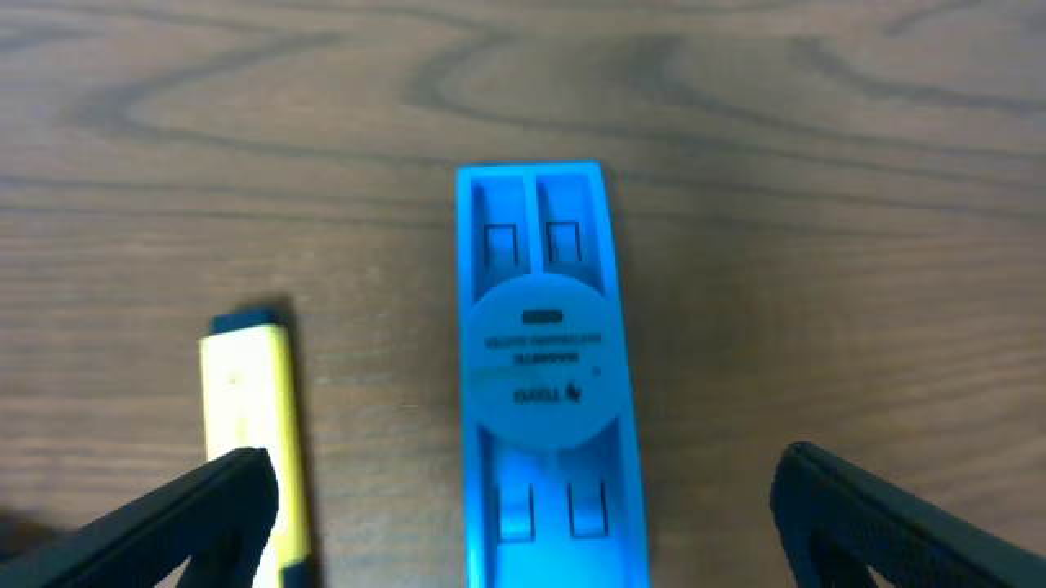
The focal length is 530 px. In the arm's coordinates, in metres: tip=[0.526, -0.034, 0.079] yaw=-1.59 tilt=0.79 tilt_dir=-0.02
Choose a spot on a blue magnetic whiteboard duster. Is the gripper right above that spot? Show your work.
Blue magnetic whiteboard duster: at (553, 482)
Going straight down, the gripper lands at: (517, 488)
Offset right in the picture ~ 0.011 m
Offset up in the picture ~ 0.001 m
Picture right, in the arm's axes = (cos(yaw), sin(yaw)) = (cos(-1.59), sin(-1.59)) = (-0.019, -1.000)
Picture up, in the arm's axes = (-sin(yaw), cos(yaw)) = (1.000, -0.019)
Move = offset right * picture right + offset up * picture up = 0.011 * (-0.019, -1.000) + 0.001 * (1.000, -0.019) = (0.001, -0.011) m
Goal = tip + move = (0.526, -0.034) + (0.001, -0.011) = (0.527, -0.045) m
Distance to move = sqrt(0.001**2 + (-0.011)**2) = 0.011 m
Lined up (within 0.02 m)? 0.011 < 0.02, so yes
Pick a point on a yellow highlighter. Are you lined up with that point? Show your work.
Yellow highlighter: at (245, 350)
Going straight down, the gripper lands at: (517, 488)
Offset right in the picture ~ -0.090 m
Offset up in the picture ~ 0.041 m
Picture right, in the arm's axes = (cos(yaw), sin(yaw)) = (cos(-1.59), sin(-1.59)) = (-0.019, -1.000)
Picture up, in the arm's axes = (-sin(yaw), cos(yaw)) = (1.000, -0.019)
Move = offset right * picture right + offset up * picture up = -0.090 * (-0.019, -1.000) + 0.041 * (1.000, -0.019) = (0.043, 0.089) m
Goal = tip + move = (0.526, -0.034) + (0.043, 0.089) = (0.569, 0.055) m
Distance to move = sqrt(0.043**2 + 0.089**2) = 0.099 m
Lined up (within 0.02 m)? 0.099 >= 0.02, so no
